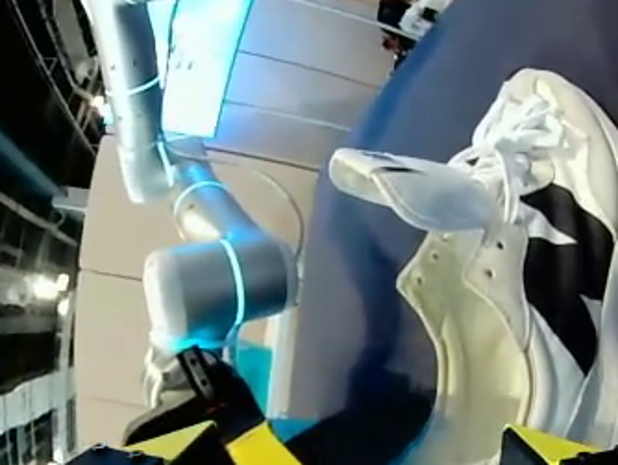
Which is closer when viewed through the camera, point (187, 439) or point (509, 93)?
point (187, 439)

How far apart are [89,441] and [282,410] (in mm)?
1453

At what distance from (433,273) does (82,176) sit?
7594mm

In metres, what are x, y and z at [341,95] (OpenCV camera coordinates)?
(0.203, -0.958, 2.610)

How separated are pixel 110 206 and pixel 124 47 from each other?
1.845 m

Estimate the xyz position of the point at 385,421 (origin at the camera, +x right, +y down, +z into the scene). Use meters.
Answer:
(0.037, 0.094, 0.177)

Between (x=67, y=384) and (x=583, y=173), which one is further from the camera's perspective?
(x=67, y=384)

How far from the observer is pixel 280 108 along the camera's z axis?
8.153ft

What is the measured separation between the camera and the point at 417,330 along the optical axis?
0.415 metres

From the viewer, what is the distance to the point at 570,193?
0.575 feet

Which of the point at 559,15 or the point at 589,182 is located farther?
the point at 559,15

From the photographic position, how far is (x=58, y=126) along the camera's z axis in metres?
5.714

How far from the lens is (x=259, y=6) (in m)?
2.544

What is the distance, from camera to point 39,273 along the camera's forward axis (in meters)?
6.223

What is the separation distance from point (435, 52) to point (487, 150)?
396 mm

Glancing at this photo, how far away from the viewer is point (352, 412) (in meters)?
0.201

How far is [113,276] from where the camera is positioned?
2119 millimetres
